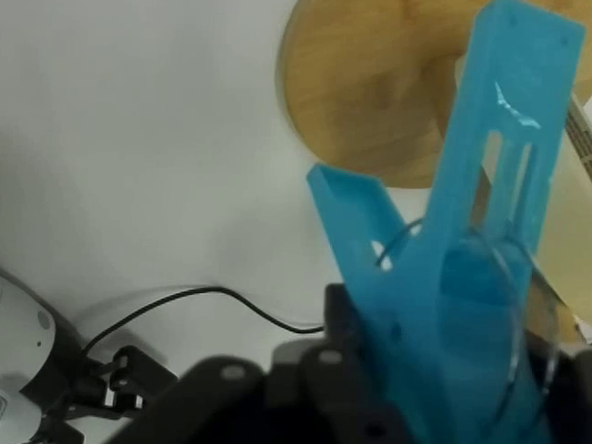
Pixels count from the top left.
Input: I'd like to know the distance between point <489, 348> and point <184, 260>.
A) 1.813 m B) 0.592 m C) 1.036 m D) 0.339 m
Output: D) 0.339 m
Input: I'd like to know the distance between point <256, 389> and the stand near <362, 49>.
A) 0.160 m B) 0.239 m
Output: B) 0.239 m
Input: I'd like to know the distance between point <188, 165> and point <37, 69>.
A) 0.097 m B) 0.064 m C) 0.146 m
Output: A) 0.097 m
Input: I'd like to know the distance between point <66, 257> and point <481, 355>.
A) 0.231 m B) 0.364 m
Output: B) 0.364 m
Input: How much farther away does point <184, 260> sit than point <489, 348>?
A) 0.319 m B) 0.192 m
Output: A) 0.319 m
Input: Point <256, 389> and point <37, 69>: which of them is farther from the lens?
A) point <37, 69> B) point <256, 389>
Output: A) point <37, 69>
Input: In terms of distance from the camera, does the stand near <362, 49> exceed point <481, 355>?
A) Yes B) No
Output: A) Yes
